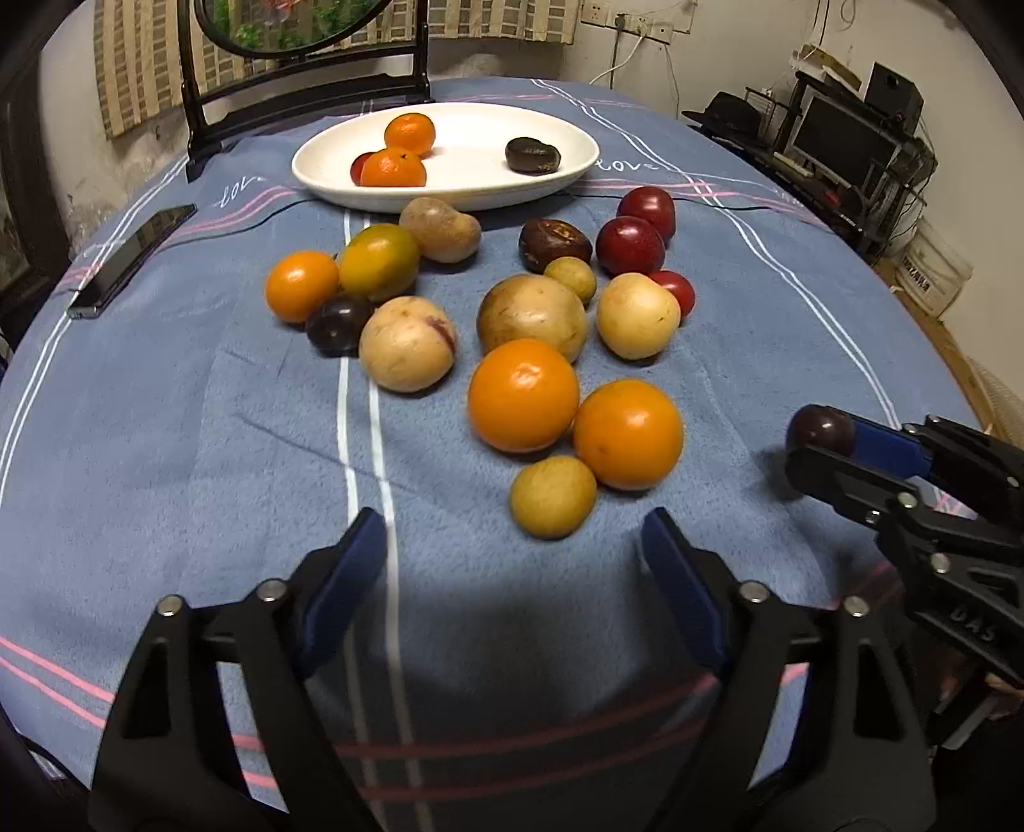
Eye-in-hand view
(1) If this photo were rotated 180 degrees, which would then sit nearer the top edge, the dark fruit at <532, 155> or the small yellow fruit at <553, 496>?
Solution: the small yellow fruit
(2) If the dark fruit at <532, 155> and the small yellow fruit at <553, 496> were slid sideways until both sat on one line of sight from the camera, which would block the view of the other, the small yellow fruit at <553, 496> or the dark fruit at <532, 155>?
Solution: the small yellow fruit
